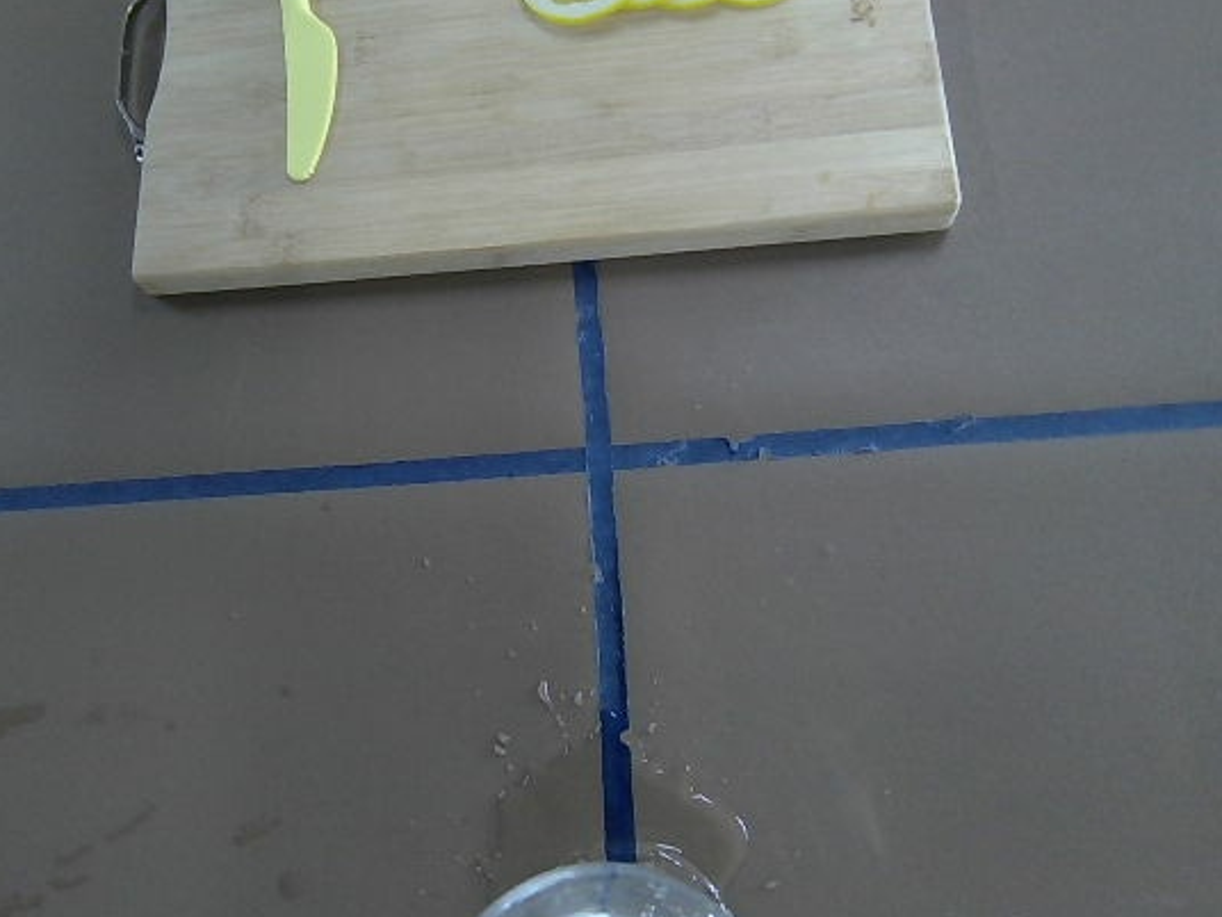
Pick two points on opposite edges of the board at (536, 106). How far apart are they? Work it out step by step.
Physical span: about 32.7 cm
Edge pixels: (153, 106), (944, 106)
Apparent span = 944 - 153 = 791 px
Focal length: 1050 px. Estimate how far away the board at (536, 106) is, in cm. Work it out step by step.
Distance from the camera = focal length * physical span / apparent span = 1050 * 32.7 / 791 = 43.4 cm
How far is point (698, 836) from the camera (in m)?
0.361
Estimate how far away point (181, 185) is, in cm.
44.6
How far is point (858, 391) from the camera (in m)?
0.397
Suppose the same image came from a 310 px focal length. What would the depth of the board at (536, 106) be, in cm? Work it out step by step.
Distance from the camera = focal length * physical span / apparent span = 310 * 32.7 / 791 = 12.8 cm
